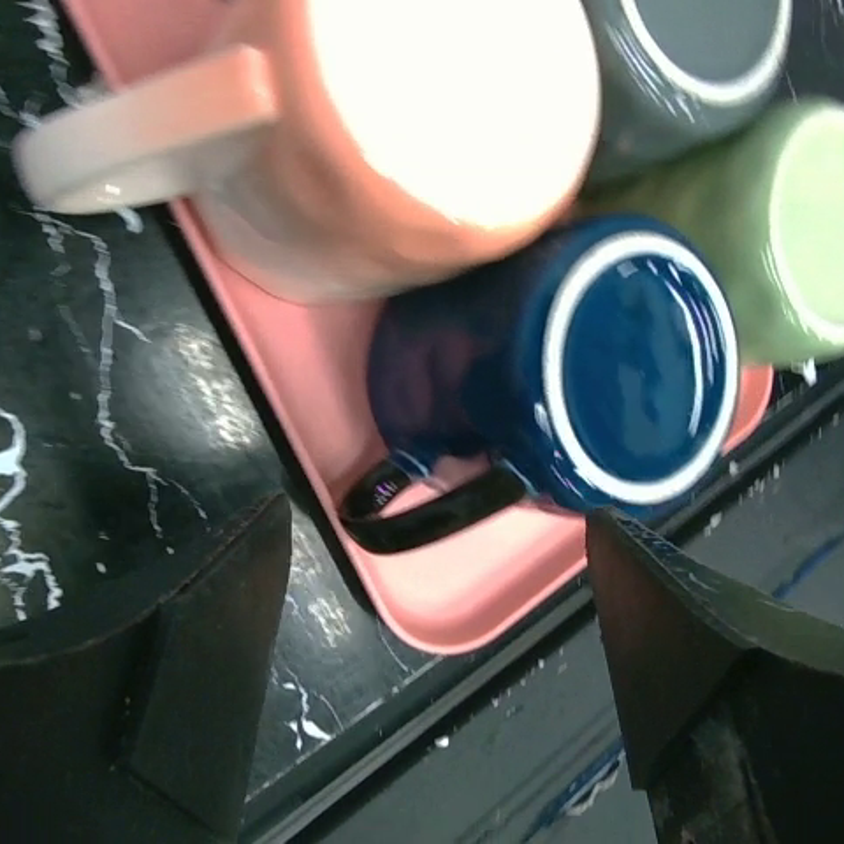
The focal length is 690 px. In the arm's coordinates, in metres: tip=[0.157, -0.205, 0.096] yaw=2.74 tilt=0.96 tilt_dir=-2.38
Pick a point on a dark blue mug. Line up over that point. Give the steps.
Dark blue mug: pixel (575, 361)
Where the gripper would land: (326, 485)
Gap right in the image ≈ 0.037 m
Gap up in the image ≈ 0.035 m
Image right, in the arm's axes = (cos(yaw), sin(yaw)) = (cos(2.74), sin(2.74)) = (-0.920, 0.391)
Image up, in the arm's axes = (-sin(yaw), cos(yaw)) = (-0.391, -0.920)
Move = gap right · image right + gap up · image up = 0.037 · (-0.920, 0.391) + 0.035 · (-0.391, -0.920) = (-0.048, -0.018) m
Target = tip + move = (0.157, -0.205) + (-0.048, -0.018) = (0.109, -0.223) m
Length of the move = √((-0.048)² + (-0.018)²) = 0.051 m
Lined up already (within 0.02 m)? 0.051 ≥ 0.02, so no
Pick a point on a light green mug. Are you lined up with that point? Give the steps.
Light green mug: pixel (790, 206)
Where the gripper would land: (326, 485)
Gap right in the image ≈ 0.112 m
Gap up in the image ≈ 0.084 m
Image right, in the arm's axes = (cos(yaw), sin(yaw)) = (cos(2.74), sin(2.74)) = (-0.920, 0.391)
Image up, in the arm's axes = (-sin(yaw), cos(yaw)) = (-0.391, -0.920)
Move = gap right · image right + gap up · image up = 0.112 · (-0.920, 0.391) + 0.084 · (-0.391, -0.920) = (-0.136, -0.033) m
Target = tip + move = (0.157, -0.205) + (-0.136, -0.033) = (0.021, -0.238) m
Length of the move = √((-0.136)² + (-0.033)²) = 0.140 m
Lined up (within 0.02 m)? 0.140 ≥ 0.02, so no
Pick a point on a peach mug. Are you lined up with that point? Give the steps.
Peach mug: pixel (368, 148)
Where the gripper would land: (326, 485)
Gap right in the image ≈ -0.021 m (measured in the arm's xy plane; from this camera angle, the point appears right of the landing spot)
Gap up in the image ≈ 0.073 m
Image right, in the arm's axes = (cos(yaw), sin(yaw)) = (cos(2.74), sin(2.74)) = (-0.920, 0.391)
Image up, in the arm's axes = (-sin(yaw), cos(yaw)) = (-0.391, -0.920)
Move = gap right · image right + gap up · image up = -0.021 · (-0.920, 0.391) + 0.073 · (-0.391, -0.920) = (-0.009, -0.075) m
Target = tip + move = (0.157, -0.205) + (-0.009, -0.075) = (0.148, -0.280) m
Length of the move = √((-0.009)² + (-0.075)²) = 0.076 m
Lined up (within 0.02 m)? 0.076 ≥ 0.02, so no
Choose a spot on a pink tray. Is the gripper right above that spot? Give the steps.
Pink tray: pixel (454, 593)
Where the gripper would land: (326, 485)
Gap right in the image ≈ 0.054 m
Gap up in the image ≈ -0.043 m
Image right, in the arm's axes = (cos(yaw), sin(yaw)) = (cos(2.74), sin(2.74)) = (-0.920, 0.391)
Image up, in the arm's axes = (-sin(yaw), cos(yaw)) = (-0.391, -0.920)
Move = gap right · image right + gap up · image up = 0.054 · (-0.920, 0.391) + (-0.043) · (-0.391, -0.920) = (-0.033, 0.061) m
Target = tip + move = (0.157, -0.205) + (-0.033, 0.061) = (0.124, -0.144) m
Length of the move = √((-0.033)² + 0.061²) = 0.069 m
Lined up (within 0.02 m)? 0.069 ≥ 0.02, so no
